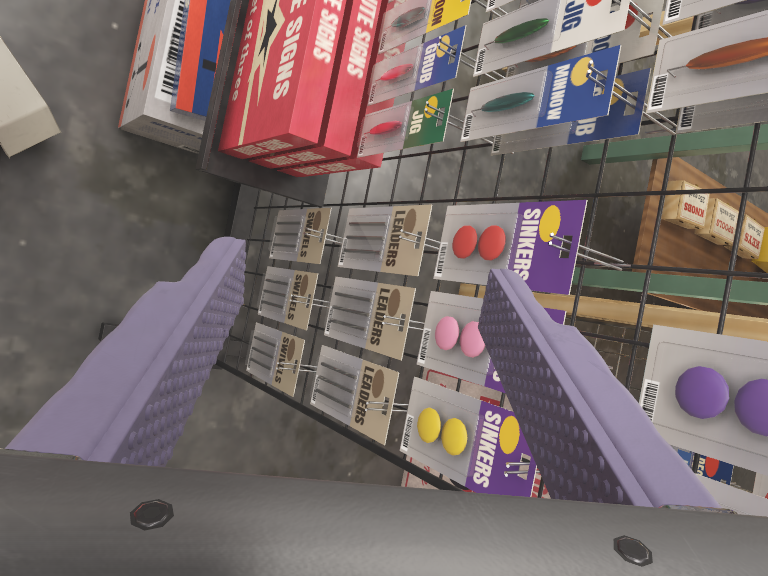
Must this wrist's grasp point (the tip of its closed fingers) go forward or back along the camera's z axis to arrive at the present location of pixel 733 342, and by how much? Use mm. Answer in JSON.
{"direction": "forward", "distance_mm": 220}

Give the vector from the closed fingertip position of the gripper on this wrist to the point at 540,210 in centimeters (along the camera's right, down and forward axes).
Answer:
(16.3, -7.7, 37.8)

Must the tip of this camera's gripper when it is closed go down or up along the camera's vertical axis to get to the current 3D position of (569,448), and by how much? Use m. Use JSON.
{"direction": "down", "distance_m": 0.035}

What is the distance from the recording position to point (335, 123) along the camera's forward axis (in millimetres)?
811

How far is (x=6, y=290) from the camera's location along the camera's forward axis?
1.20 meters

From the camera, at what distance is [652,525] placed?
78 mm

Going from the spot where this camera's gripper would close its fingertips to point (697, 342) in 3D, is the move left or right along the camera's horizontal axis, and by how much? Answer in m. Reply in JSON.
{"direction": "right", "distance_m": 0.247}

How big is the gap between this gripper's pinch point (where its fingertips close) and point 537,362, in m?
0.08

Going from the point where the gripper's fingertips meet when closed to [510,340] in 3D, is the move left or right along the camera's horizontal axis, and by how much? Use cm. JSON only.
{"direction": "right", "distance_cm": 4.4}

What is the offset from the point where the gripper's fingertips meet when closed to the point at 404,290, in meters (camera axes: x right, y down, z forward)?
(0.032, 0.004, 0.525)

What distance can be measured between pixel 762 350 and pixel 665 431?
0.309 ft

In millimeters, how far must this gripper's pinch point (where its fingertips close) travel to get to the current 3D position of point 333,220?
1455

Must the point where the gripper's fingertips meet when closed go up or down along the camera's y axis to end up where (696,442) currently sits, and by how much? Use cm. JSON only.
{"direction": "down", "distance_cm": 11.6}

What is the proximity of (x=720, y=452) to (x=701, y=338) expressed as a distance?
84mm

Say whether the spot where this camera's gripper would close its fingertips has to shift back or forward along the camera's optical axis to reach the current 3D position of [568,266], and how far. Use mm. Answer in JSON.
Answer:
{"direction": "forward", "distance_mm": 338}

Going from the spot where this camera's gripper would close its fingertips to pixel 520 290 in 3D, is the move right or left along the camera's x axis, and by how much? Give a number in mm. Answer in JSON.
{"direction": "right", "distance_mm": 50}

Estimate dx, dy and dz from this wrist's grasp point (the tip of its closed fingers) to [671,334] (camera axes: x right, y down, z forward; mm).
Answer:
(236, 38, 258)

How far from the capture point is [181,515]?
0.07 metres

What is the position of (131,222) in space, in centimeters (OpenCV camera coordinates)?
(-57.5, -14.9, 133.2)
